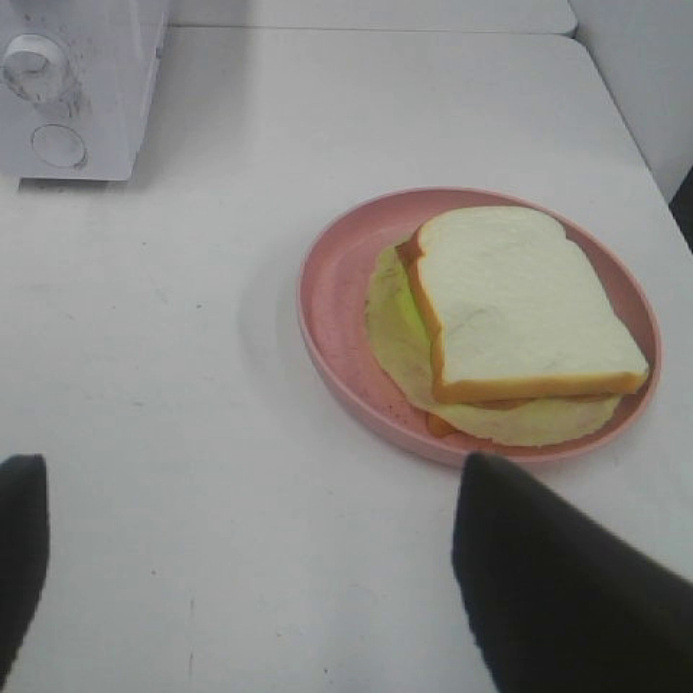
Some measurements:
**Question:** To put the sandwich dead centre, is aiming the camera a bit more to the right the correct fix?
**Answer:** Yes

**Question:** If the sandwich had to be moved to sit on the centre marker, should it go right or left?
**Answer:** Left

